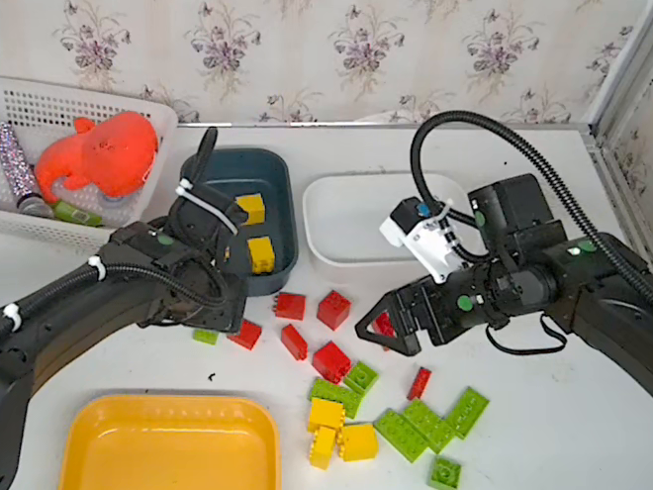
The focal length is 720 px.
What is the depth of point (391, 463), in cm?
87.8
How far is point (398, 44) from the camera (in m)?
1.195
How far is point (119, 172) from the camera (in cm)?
105.8
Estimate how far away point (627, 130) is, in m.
1.243
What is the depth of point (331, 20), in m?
1.164
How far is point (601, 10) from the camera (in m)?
1.126
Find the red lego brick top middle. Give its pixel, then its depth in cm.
(333, 308), 97.6 cm
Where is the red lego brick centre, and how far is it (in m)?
(330, 361), 0.937 m
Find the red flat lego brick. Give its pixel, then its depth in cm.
(290, 338), 95.8 cm
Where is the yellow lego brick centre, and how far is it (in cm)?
(323, 412), 90.4 cm
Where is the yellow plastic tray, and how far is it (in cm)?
(187, 467), 87.3 cm
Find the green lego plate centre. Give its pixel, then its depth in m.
(320, 387), 0.927 m
